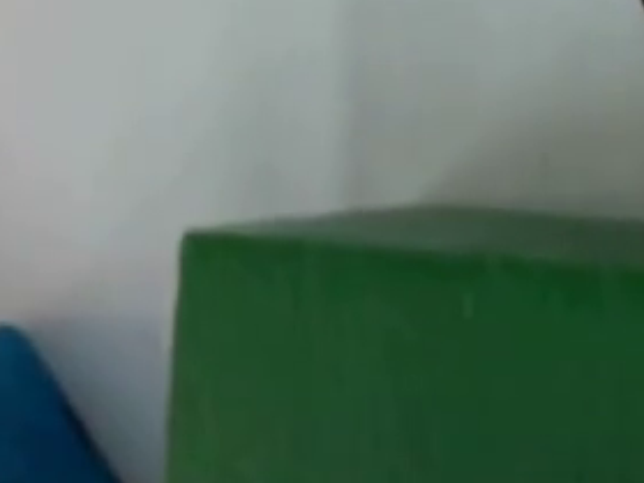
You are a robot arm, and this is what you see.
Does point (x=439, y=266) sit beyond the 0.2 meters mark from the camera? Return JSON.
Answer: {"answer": false}
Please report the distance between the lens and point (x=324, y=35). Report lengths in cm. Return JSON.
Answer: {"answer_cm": 15.3}
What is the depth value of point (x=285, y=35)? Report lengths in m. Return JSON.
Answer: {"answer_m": 0.155}
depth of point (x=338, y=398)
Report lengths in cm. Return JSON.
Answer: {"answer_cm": 9.5}
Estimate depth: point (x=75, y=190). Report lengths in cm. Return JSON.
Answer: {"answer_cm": 16.6}
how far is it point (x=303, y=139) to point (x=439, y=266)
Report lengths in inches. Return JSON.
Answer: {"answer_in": 2.5}
